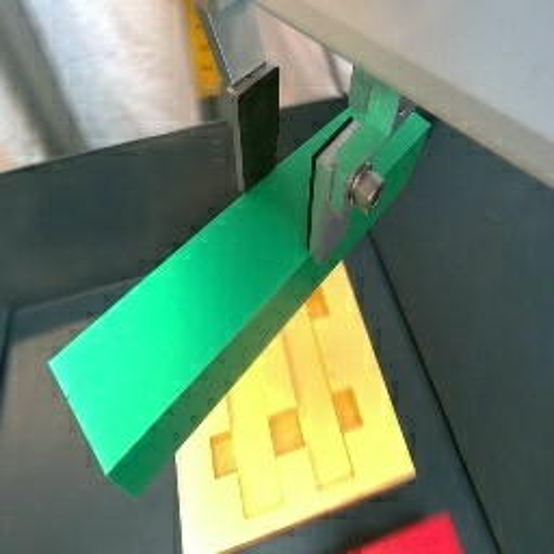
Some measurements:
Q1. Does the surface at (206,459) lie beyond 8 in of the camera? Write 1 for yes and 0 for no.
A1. 1

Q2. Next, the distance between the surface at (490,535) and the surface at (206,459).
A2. 11.9 in

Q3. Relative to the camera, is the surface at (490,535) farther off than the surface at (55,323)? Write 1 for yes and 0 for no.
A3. 0

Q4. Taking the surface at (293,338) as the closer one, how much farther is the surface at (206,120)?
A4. 2.5 in

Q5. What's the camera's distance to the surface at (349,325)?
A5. 15.7 in

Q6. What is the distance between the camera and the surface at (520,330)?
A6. 14.0 in

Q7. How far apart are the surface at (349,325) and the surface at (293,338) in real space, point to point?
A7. 2.7 in

